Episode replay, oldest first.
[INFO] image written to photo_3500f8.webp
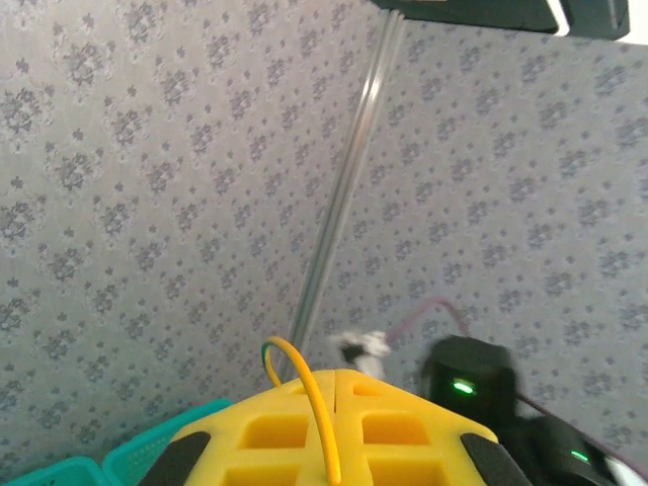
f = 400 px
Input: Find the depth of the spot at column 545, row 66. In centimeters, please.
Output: 65.9 centimeters
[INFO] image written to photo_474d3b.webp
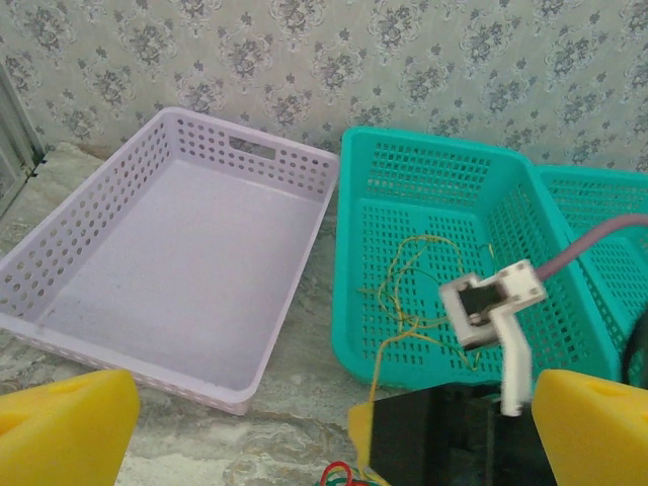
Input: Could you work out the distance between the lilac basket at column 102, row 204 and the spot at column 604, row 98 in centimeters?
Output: 66.9 centimeters
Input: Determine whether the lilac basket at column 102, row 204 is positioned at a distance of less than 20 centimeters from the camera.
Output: No
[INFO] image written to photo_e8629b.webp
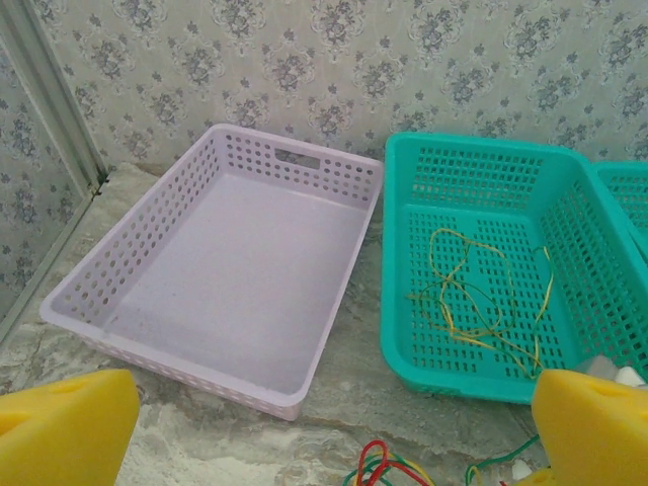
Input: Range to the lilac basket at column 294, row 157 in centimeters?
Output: 55.8 centimeters
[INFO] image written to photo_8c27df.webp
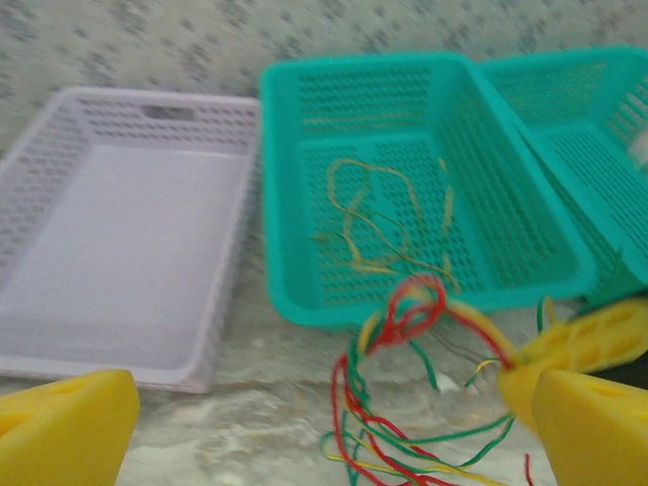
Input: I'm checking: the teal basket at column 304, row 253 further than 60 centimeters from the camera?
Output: No
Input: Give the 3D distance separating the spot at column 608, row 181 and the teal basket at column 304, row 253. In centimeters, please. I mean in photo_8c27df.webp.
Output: 42.1 centimeters
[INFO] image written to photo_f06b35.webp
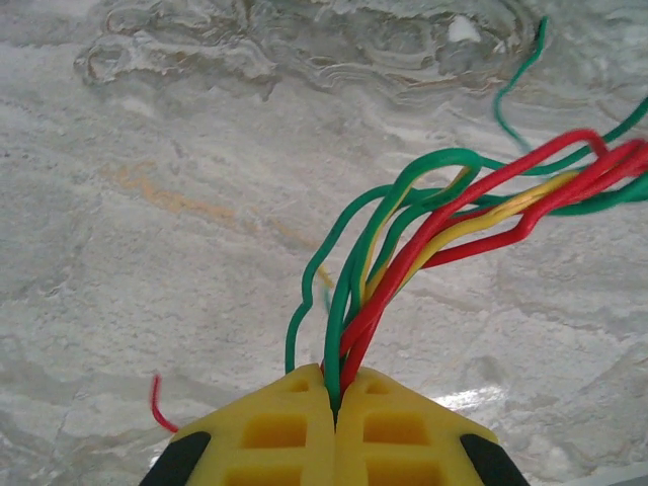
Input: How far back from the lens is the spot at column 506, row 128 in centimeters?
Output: 25.1 centimeters
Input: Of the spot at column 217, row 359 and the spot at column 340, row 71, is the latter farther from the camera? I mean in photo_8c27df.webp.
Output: Yes
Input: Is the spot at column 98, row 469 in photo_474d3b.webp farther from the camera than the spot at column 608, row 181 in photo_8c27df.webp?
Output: No
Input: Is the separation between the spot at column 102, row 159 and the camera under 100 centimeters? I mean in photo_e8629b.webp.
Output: Yes
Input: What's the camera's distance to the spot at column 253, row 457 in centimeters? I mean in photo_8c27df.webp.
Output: 32.6 centimeters
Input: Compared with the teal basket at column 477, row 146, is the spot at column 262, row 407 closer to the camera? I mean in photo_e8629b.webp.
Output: Yes
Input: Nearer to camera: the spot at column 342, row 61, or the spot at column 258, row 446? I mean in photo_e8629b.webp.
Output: The spot at column 258, row 446
